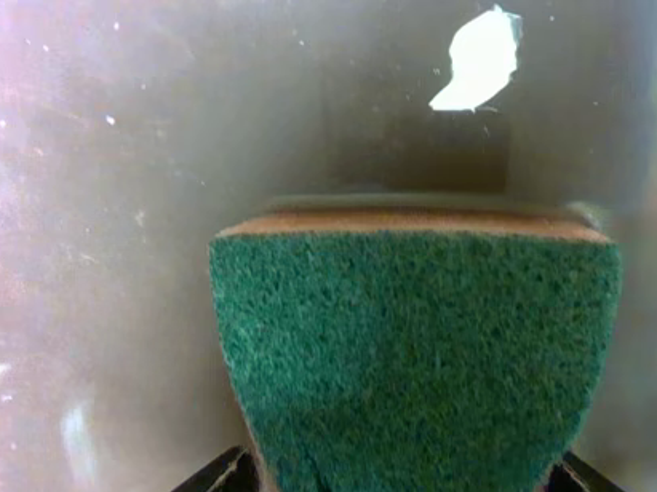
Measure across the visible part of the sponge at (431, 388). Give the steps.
Real size ≈ 5.0 cm
Edge pixels: (234, 388), (593, 388)
Apparent size = 593 − 234 = 359 px
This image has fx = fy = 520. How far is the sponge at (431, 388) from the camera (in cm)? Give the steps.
Distance = focal length × real size ÷ apparent size = 520 × 5.0 ÷ 359 = 7.2 cm
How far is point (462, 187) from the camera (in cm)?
9.1
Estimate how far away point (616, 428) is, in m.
0.10
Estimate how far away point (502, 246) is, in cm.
6.6
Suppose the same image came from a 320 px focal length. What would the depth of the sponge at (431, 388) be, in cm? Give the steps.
Distance = focal length × real size ÷ apparent size = 320 × 5.0 ÷ 359 = 4.5 cm
